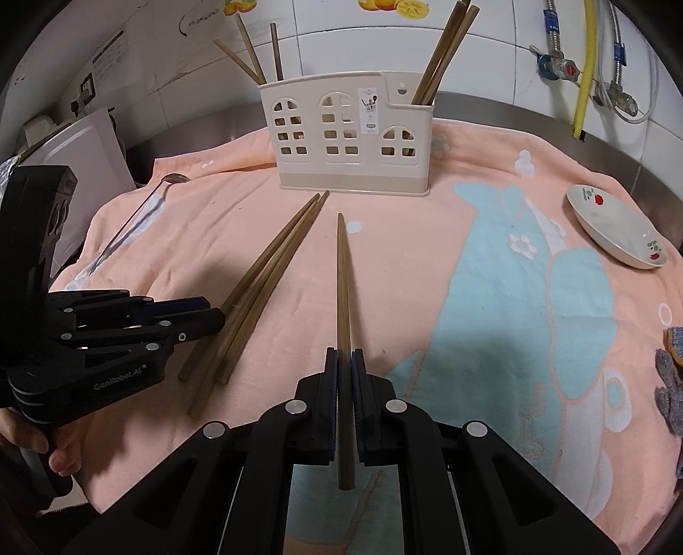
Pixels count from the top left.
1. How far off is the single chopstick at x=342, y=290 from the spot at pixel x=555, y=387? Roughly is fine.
about 160 millimetres
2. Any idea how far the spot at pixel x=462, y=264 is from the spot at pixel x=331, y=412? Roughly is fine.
about 171 millimetres
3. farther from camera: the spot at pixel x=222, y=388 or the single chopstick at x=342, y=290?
the single chopstick at x=342, y=290
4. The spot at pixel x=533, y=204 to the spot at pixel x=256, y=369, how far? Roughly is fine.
about 363 millimetres
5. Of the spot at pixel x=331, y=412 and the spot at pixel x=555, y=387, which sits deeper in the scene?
the spot at pixel x=555, y=387
